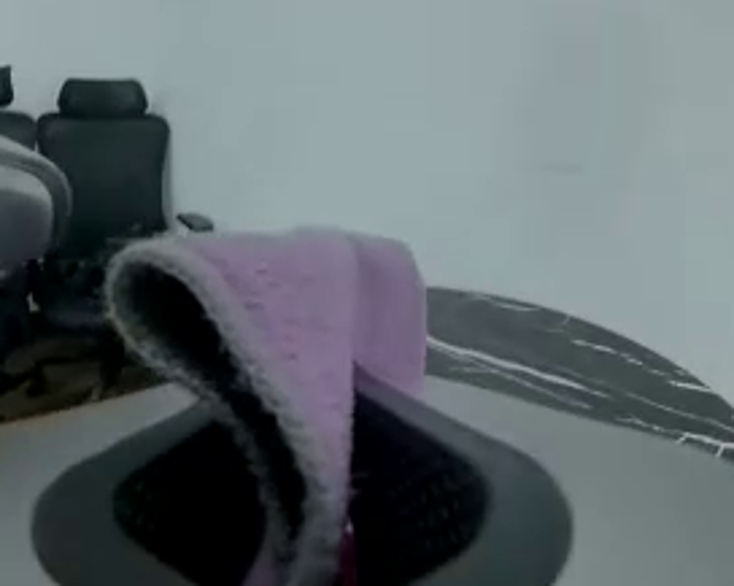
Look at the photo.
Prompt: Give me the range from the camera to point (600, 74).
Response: Approximately 64.2 cm.

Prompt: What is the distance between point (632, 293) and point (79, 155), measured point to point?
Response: Roughly 161.6 cm.

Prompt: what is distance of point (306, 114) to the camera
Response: Somewhere near 101.1 cm.

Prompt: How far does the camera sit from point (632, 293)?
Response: Depth: 74.0 cm.

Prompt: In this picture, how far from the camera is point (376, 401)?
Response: The camera is 9.3 cm from point (376, 401).

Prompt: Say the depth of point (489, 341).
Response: The camera is 69.3 cm from point (489, 341).

